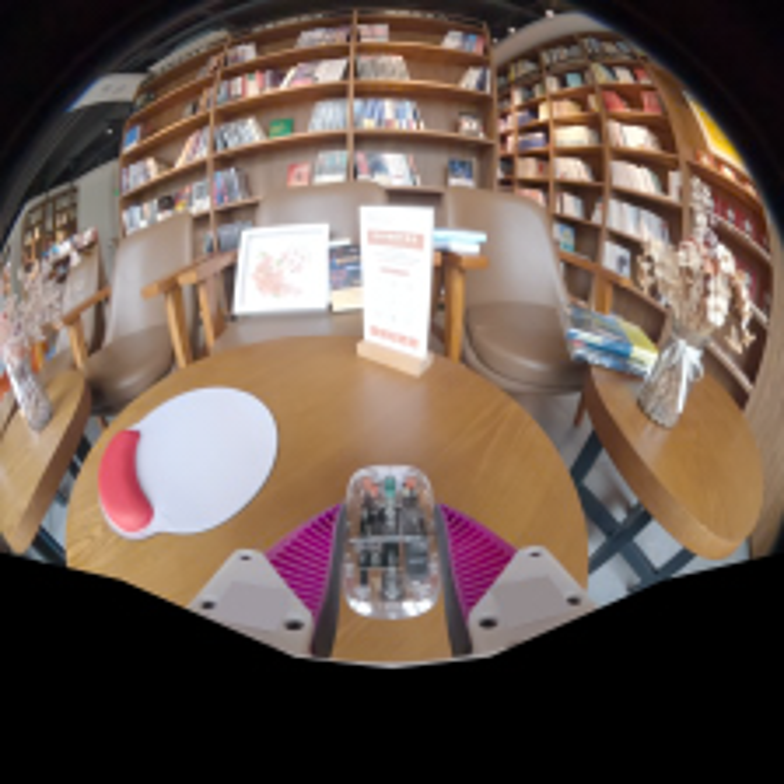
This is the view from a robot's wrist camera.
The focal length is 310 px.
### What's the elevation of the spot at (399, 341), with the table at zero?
3.6 centimetres

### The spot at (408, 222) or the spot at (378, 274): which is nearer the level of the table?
the spot at (378, 274)

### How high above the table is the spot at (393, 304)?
8.8 centimetres

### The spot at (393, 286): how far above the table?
11.4 centimetres

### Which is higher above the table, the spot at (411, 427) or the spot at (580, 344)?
the spot at (580, 344)

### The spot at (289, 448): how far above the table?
0.0 centimetres

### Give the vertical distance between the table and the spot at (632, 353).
3.9 centimetres

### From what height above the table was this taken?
23.3 centimetres

